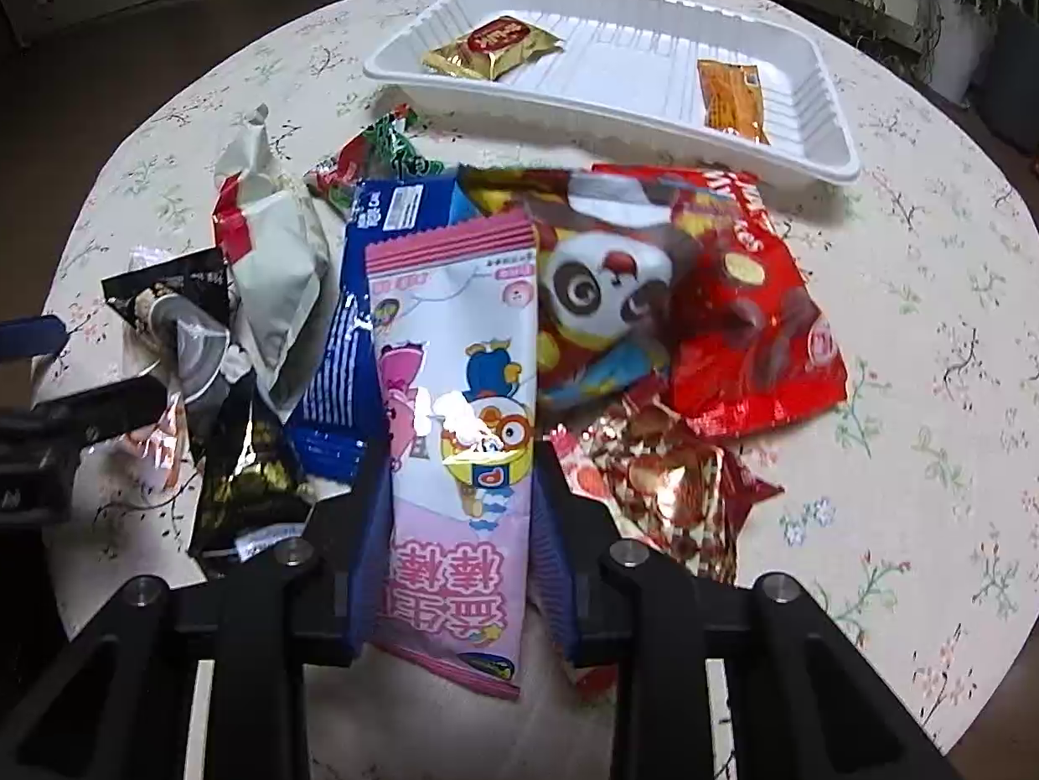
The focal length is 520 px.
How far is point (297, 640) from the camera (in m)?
0.06
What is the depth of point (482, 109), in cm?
25.1
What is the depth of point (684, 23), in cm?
30.9
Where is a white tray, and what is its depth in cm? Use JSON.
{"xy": [621, 75], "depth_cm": 28.8}
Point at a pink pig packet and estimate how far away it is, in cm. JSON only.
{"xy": [453, 294], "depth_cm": 12.2}
